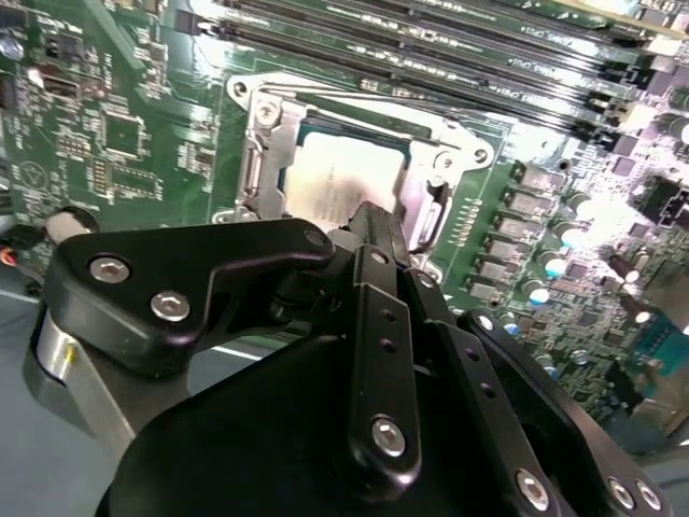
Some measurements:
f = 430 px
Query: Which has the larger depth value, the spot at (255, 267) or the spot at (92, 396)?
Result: the spot at (255, 267)
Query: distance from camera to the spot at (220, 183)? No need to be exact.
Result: approximately 0.18 meters
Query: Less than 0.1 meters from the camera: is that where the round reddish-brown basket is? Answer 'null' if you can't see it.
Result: null
